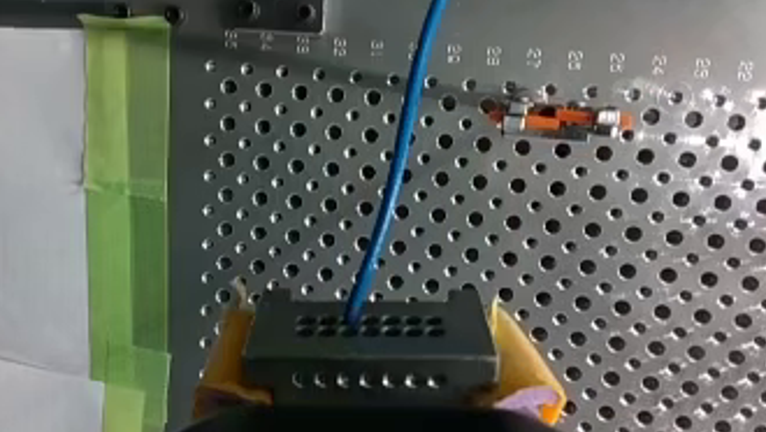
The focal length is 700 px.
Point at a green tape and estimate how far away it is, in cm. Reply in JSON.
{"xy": [126, 168], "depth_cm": 40.1}
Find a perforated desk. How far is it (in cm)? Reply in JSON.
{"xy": [678, 319], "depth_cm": 36.7}
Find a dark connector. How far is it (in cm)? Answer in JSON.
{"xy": [372, 354], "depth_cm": 11.1}
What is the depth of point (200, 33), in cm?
37.8
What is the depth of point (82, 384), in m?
0.435
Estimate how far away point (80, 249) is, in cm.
41.6
